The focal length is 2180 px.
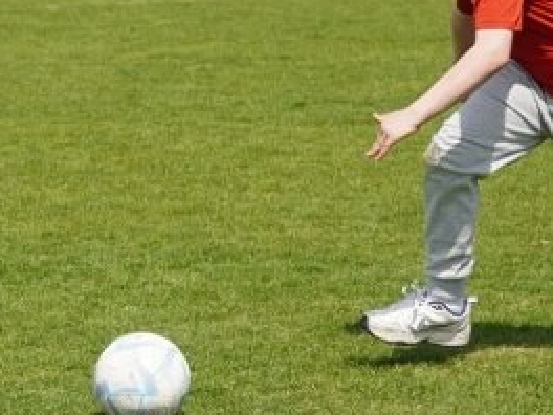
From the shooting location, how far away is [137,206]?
1007 cm

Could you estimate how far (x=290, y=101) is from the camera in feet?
45.1

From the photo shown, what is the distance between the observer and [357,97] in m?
13.8

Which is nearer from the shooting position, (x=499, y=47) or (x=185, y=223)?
(x=499, y=47)

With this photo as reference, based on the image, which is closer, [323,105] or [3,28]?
[323,105]

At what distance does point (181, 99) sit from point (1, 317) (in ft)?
21.1

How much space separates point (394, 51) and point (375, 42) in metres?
0.65

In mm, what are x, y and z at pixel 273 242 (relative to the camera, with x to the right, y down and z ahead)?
(-14, 144, 9150)

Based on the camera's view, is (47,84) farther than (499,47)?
Yes

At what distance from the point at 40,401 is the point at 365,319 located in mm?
1235

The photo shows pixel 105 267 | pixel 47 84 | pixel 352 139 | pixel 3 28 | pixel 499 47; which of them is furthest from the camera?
pixel 3 28

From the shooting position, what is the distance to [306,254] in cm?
886

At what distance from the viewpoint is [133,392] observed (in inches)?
239

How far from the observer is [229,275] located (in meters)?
8.43

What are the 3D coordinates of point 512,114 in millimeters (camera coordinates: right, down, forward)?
(741, -295, 6958)

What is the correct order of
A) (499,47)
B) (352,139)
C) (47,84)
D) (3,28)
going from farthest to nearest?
(3,28) → (47,84) → (352,139) → (499,47)

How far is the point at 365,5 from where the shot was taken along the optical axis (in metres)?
20.1

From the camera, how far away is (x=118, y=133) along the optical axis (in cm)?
1252

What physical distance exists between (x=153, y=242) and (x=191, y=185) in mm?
1515

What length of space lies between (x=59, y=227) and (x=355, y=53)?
6.95 metres

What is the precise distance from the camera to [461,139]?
22.7 feet

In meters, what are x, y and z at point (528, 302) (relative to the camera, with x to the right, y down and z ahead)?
(0.90, 0.34, 7.91)

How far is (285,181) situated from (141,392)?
4.71 meters
